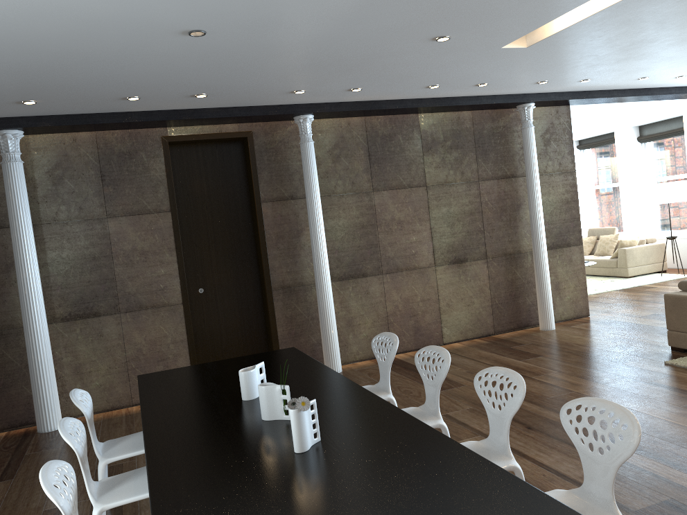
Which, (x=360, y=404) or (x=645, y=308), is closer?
(x=360, y=404)

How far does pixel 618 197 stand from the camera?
13914 mm

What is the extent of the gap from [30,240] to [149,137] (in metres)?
1.58

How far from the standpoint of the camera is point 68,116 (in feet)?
19.2

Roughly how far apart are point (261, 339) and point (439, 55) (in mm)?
3750

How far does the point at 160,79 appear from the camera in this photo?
4.99m

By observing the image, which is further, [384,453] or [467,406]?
[467,406]

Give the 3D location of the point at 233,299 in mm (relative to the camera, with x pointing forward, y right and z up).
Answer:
(7066, -1267, -478)

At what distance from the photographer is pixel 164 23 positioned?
373 cm

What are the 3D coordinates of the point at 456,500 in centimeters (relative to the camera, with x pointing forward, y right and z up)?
(199, 37, -79)

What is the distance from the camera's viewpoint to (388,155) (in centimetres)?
744

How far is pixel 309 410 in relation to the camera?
265cm

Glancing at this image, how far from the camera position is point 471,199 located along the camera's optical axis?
7.84 m

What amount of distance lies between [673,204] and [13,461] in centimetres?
1237

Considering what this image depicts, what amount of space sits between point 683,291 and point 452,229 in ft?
8.75

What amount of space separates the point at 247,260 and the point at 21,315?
2.39m

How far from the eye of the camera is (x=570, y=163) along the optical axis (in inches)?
328

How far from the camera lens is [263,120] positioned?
22.3 ft

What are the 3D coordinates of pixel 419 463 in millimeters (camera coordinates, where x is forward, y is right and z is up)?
(2329, 289, -780)

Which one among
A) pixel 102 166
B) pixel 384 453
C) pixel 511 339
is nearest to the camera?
pixel 384 453

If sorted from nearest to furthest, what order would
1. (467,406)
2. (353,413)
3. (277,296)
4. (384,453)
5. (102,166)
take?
(384,453) → (353,413) → (467,406) → (102,166) → (277,296)

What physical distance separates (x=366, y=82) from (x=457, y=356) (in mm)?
3229

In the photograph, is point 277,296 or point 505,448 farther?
point 277,296
